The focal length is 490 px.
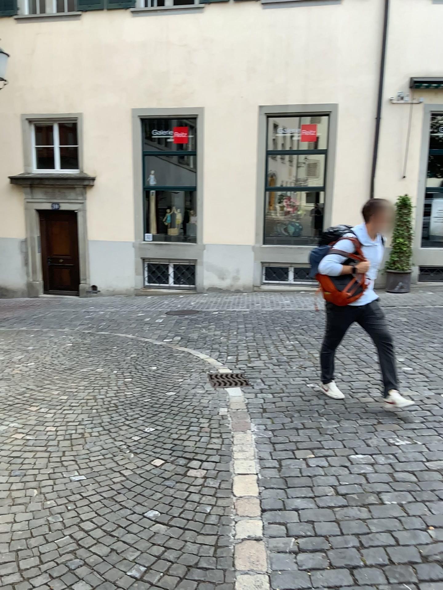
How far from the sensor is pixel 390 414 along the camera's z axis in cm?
385

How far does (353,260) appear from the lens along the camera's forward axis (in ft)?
12.9

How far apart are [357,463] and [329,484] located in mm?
340

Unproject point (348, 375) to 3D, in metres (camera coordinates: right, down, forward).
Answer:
(1.24, 0.81, 4.82)

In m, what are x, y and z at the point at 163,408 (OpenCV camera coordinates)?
(-0.49, 0.96, 4.12)

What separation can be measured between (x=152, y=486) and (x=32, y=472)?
29.7 inches

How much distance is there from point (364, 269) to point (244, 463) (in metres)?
1.87

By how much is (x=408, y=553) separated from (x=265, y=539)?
0.64 meters

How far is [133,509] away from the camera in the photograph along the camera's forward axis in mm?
2568

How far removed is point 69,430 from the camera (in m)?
3.59

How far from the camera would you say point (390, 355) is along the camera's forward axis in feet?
13.3

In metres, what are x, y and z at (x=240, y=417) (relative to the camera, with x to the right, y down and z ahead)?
(0.14, 0.99, 3.92)

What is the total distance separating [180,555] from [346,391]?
100 inches

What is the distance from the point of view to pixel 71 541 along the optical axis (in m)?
2.29

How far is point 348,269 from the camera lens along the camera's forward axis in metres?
3.92

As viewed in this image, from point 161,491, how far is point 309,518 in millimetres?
833

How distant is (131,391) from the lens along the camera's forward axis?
4.52 meters

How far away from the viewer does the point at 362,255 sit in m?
3.96
